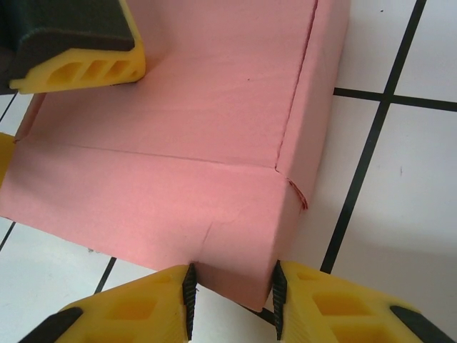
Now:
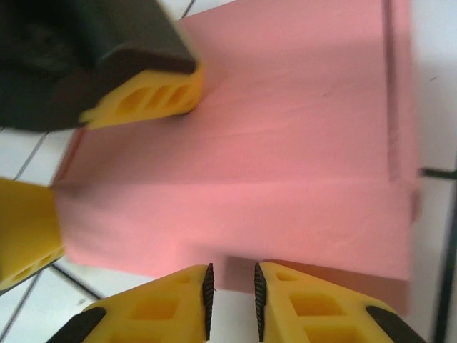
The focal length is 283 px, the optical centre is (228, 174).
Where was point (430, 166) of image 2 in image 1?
[364, 89]
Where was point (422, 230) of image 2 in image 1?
[348, 141]
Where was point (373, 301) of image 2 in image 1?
on the gripper
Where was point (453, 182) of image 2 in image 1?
[379, 102]
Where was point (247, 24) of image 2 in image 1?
out of view
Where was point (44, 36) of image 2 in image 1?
out of view
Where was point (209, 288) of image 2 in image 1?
on the gripper
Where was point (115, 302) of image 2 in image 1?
on the gripper
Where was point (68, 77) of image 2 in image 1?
out of view
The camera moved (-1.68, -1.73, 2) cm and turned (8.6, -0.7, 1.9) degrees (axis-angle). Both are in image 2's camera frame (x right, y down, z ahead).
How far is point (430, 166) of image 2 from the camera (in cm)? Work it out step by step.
In image 1: (364, 89)
Lens distortion: small
Without the rotation = (364, 89) rotated by (-8.6, 0.7, -1.9) degrees = (361, 129)
Disparity in x = 361 - 430 = -69 px
Pixels from centre = 361 - 228 = 133 px
Depth = (focal length * move right - pixels from centre * move ahead) / disparity = (283 * (-1.68) - 133 * 2) / (-69) = (-475.44 - 266) / (-69) = -741.44 / (-69) = 10.7 cm
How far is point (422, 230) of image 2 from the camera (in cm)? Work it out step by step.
In image 1: (348, 141)
Lens distortion: small
Without the rotation = (348, 141) rotated by (-8.6, 0.7, -1.9) degrees = (351, 180)
Disparity in x = 351 - 422 = -71 px
Pixels from centre = 351 - 228 = 123 px
Depth = (focal length * move right - pixels from centre * move ahead) / disparity = (283 * (-1.68) - 123 * 2) / (-71) = (-475.44 - 246) / (-71) = -721.44 / (-71) = 10.2 cm
